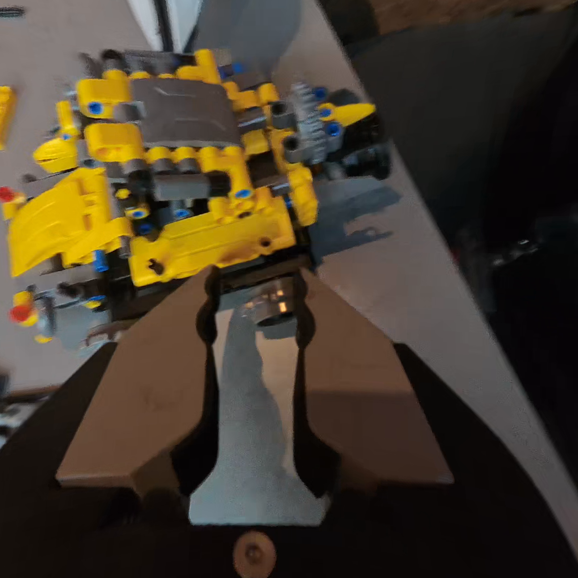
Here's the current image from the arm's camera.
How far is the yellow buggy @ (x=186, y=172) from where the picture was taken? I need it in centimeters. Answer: 12.4 cm
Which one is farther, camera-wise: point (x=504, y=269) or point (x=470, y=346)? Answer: point (x=504, y=269)
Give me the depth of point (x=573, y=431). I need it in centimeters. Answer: 25.8 cm
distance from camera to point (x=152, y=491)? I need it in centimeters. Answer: 6.1 cm
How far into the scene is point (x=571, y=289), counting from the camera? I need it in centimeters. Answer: 23.8 cm
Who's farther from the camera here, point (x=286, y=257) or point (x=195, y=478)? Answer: point (x=286, y=257)
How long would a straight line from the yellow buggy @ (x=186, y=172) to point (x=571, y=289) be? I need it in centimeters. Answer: 24.1 cm
